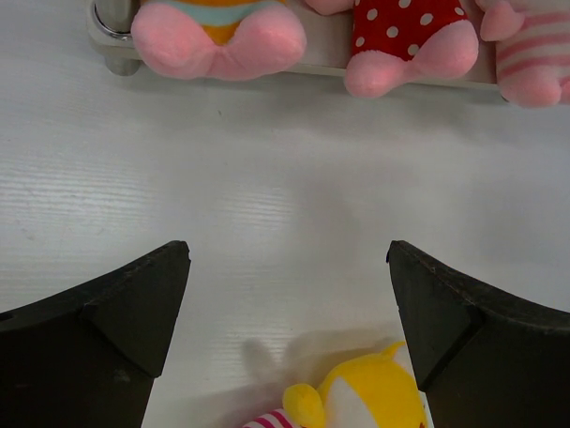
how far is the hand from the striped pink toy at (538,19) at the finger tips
about 333mm

